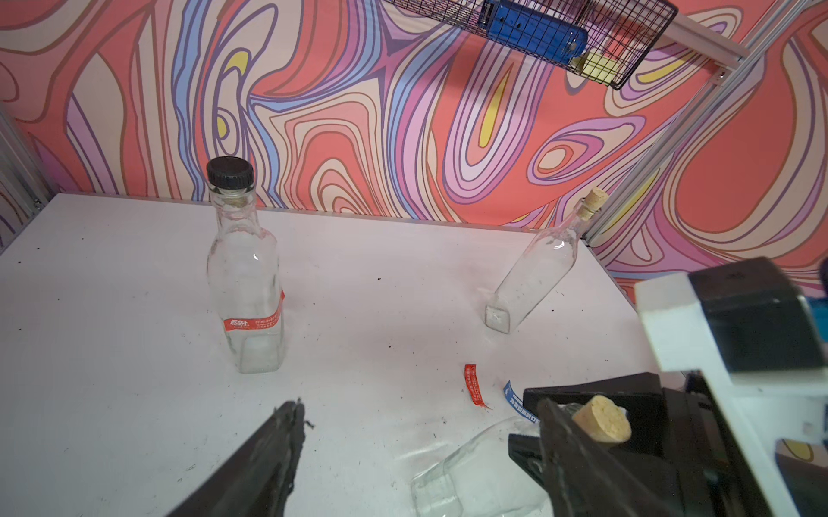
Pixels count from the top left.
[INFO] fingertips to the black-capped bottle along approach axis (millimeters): 157
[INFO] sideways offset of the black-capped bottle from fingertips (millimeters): left by 152
